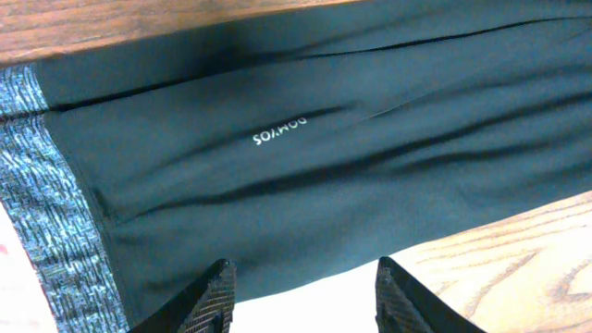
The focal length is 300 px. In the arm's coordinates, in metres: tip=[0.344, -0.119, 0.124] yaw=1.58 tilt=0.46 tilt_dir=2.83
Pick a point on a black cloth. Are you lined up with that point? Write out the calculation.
Black cloth: pixel (305, 158)
Where the gripper would land: (269, 209)
Gap right in the picture ≈ 0.026 m
Gap up in the picture ≈ 0.038 m
Picture right, in the arm's axes = (cos(yaw), sin(yaw)) = (cos(1.58), sin(1.58)) = (-0.009, 1.000)
Picture up, in the arm's axes = (-sin(yaw), cos(yaw)) = (-1.000, -0.009)
Move = gap right × picture right + gap up × picture up = 0.026 × (-0.009, 1.000) + 0.038 × (-1.000, -0.009) = (-0.038, 0.026) m
New position = tip + move = (0.344, -0.119) + (-0.038, 0.026) = (0.306, -0.093) m
Distance to move = √((-0.038)² + 0.026²) = 0.046 m
Lined up (within 0.02 m)? 0.046 ≥ 0.02, so no
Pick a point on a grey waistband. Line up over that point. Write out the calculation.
Grey waistband: pixel (51, 222)
Where the gripper would land: (269, 209)
Gap right in the picture ≈ -0.135 m
Gap up in the picture ≈ -0.003 m
Picture right, in the arm's axes = (cos(yaw), sin(yaw)) = (cos(1.58), sin(1.58)) = (-0.009, 1.000)
Picture up, in the arm's axes = (-sin(yaw), cos(yaw)) = (-1.000, -0.009)
Move = gap right × picture right + gap up × picture up = -0.135 × (-0.009, 1.000) + (-0.003) × (-1.000, -0.009) = (0.004, -0.135) m
New position = tip + move = (0.344, -0.119) + (0.004, -0.135) = (0.348, -0.254) m
Distance to move = √(0.004² + (-0.135)²) = 0.135 m
Lined up already (within 0.02 m)? 0.135 ≥ 0.02, so no
